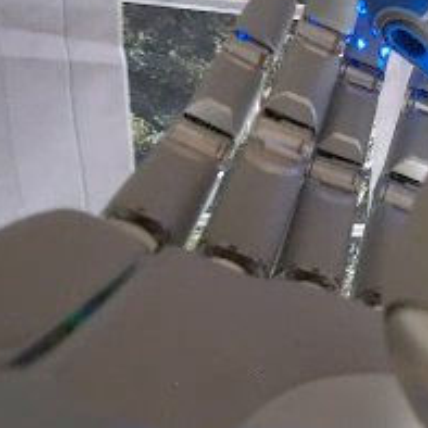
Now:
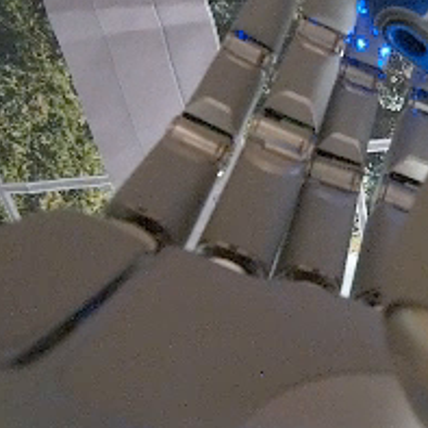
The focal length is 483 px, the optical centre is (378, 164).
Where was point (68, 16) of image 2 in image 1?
out of view
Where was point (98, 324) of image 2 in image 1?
on the gripper
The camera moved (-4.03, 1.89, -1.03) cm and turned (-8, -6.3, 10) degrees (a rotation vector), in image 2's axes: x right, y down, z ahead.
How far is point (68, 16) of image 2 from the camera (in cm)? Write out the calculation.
Same point in image 1: out of view, so can't triangulate
Depth ≈ 45.9 cm
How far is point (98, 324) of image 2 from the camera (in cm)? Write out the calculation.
Same point in image 1: it moves with the camera, so can't triangulate
Depth ≈ 5.8 cm
